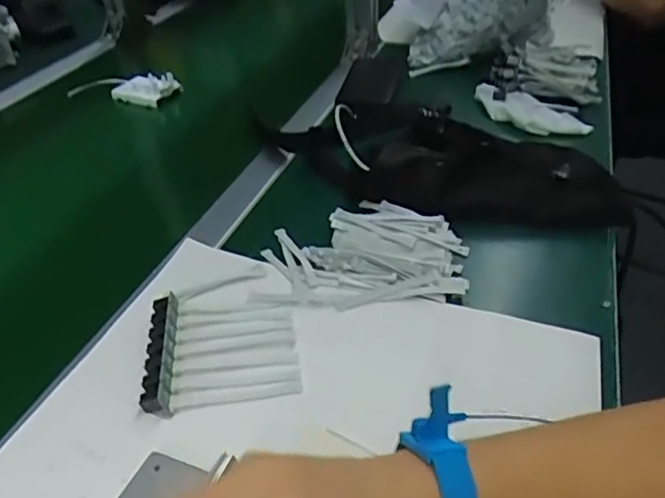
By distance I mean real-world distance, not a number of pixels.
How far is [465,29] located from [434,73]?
0.266ft

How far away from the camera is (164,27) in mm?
1321

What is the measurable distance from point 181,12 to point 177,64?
122 mm

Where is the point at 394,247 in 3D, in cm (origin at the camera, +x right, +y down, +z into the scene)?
(5.5, -0.1, 54.0)

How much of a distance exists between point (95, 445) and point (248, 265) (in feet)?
0.690

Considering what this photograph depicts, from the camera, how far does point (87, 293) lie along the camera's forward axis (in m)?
1.427

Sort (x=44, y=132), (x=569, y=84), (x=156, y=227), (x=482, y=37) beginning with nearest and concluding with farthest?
(x=569, y=84), (x=482, y=37), (x=44, y=132), (x=156, y=227)

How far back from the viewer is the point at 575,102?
2.696 ft

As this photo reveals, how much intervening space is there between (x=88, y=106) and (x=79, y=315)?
512 mm

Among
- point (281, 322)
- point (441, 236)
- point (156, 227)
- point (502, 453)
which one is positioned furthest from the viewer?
point (156, 227)

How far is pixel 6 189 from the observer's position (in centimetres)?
128.8

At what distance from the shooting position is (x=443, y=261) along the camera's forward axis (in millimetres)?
529

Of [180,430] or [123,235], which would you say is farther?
[123,235]

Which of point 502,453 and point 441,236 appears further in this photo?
point 441,236

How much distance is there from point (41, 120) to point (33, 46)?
0.491 feet

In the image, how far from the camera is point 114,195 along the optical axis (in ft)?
4.362

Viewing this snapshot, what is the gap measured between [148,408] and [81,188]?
1024 mm

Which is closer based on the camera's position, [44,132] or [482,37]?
[482,37]

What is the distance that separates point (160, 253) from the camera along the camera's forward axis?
4.627 ft

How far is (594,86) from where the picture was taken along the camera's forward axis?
78.1cm

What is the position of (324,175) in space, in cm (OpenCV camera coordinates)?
(-0.9, -8.1, 66.4)

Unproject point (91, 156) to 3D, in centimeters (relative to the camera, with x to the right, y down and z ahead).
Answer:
(-51.0, -19.7, 127.8)

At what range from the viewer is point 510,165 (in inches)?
24.81
